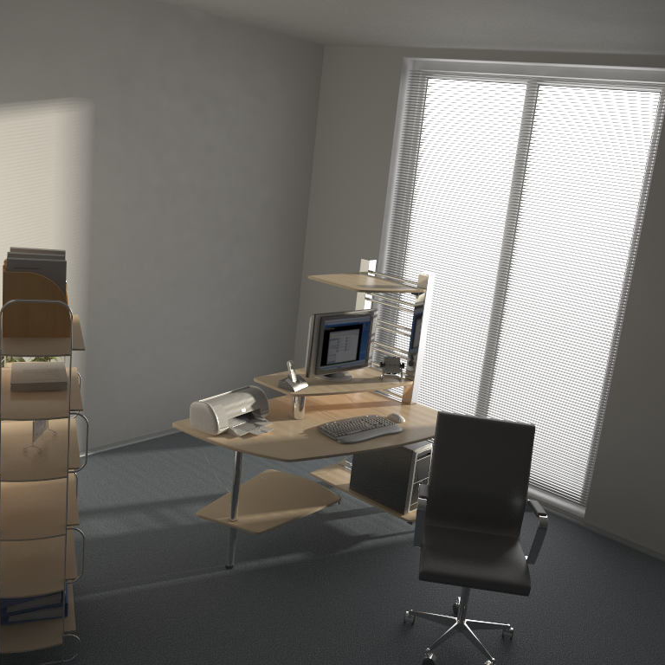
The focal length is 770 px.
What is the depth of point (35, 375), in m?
3.256
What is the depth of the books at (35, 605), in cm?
341.0
